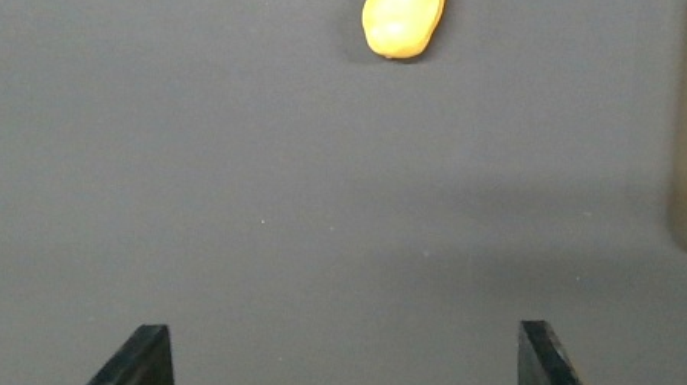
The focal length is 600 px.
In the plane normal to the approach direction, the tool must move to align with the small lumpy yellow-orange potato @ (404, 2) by 2.6 cm right and 14.4 cm up.
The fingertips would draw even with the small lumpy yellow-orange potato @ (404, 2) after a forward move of 33.2 cm.
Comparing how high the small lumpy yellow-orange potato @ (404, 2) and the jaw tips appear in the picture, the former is higher.
